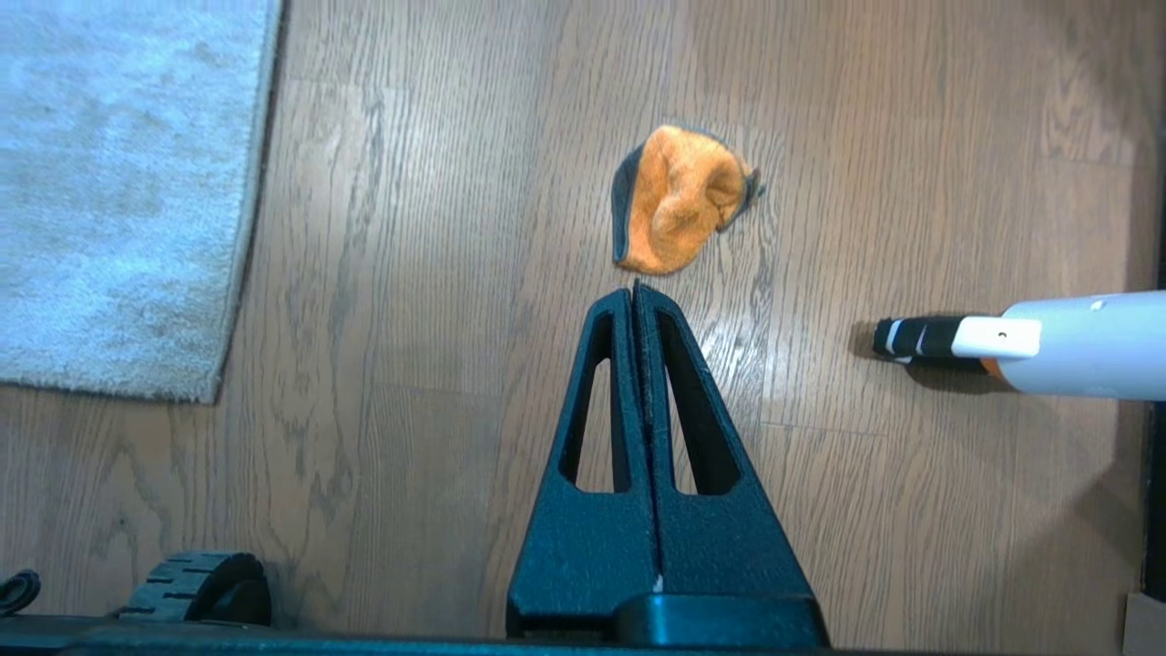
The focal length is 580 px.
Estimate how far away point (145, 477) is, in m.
0.574
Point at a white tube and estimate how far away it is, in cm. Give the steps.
Location: (1099, 358)
Opposite edges: (1081, 298), (1081, 395)
Span in pixels = 395 - 298 = 97 px
True span ≈ 7.4 cm
Distance from the camera = focal length · true span / span in pixels = 580 · 7.4 / 97 = 44.2 cm
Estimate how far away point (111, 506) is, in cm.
57.2
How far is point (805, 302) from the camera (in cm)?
58.9
